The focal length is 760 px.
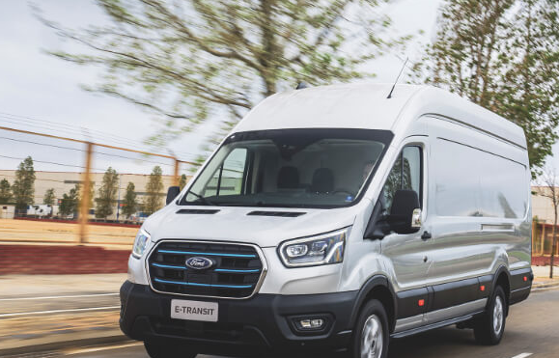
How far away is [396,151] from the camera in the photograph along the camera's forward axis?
270 inches

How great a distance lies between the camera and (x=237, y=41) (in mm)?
11024

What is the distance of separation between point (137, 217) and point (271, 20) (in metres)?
7.87

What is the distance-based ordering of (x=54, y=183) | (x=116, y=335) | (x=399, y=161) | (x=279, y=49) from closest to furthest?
(x=399, y=161) → (x=116, y=335) → (x=279, y=49) → (x=54, y=183)

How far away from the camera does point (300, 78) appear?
11204 millimetres

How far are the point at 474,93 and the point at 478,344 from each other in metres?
9.72

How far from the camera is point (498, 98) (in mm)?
17879

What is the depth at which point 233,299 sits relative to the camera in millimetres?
5816

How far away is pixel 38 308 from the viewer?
10.4 metres

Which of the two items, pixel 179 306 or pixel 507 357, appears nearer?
pixel 179 306

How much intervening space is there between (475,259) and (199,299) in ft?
13.2

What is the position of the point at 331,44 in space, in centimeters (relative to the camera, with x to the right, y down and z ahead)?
(78, -199, 1132)

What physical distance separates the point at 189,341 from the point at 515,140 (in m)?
6.71

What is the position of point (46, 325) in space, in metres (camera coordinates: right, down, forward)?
(-2.66, 1.68, 8.91)

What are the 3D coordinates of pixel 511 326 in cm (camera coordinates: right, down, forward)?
(373, 238, 1215)

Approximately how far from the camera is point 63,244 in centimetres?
1574

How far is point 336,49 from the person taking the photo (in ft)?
37.1

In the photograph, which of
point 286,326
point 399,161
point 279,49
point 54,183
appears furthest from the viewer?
point 54,183

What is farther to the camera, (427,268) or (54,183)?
(54,183)

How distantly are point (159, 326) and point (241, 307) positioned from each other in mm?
774

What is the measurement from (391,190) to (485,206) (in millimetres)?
2943

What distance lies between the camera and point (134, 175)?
55.1 ft

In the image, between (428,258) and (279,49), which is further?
(279,49)
